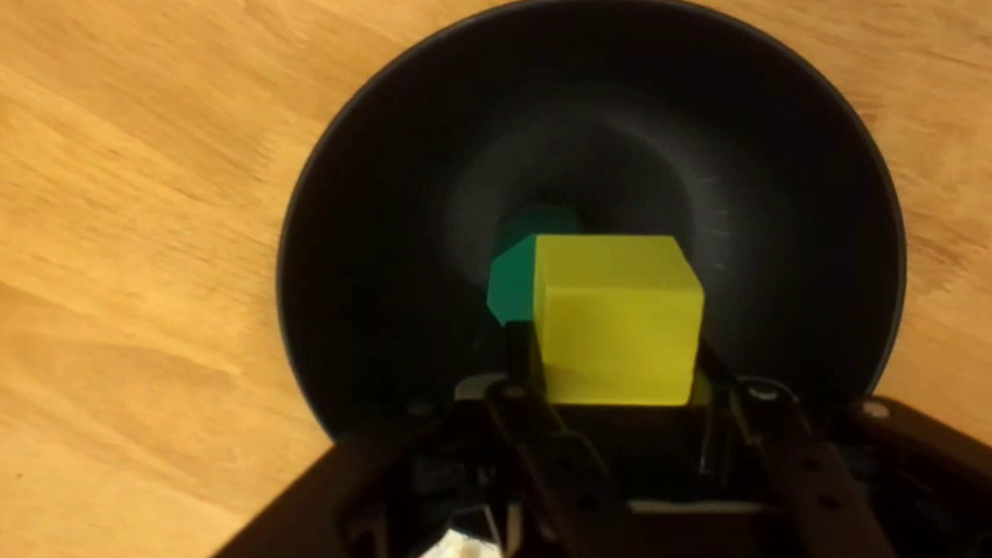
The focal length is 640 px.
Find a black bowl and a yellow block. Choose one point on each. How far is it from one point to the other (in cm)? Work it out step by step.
Black bowl: at (607, 104), depth: about 21.1 cm
Yellow block: at (619, 290), depth: about 13.5 cm
Difference in the image plane: about 6.2 cm
Depth difference = 21.1 - 13.5 = 7.6 cm
Total distance = sqrt(difference in the image plane^2 + depth difference^2) = sqrt(6.2^2 + 7.6^2) = 9.8 cm
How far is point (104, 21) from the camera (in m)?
0.22
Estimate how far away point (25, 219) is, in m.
0.25
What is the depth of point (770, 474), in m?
0.10
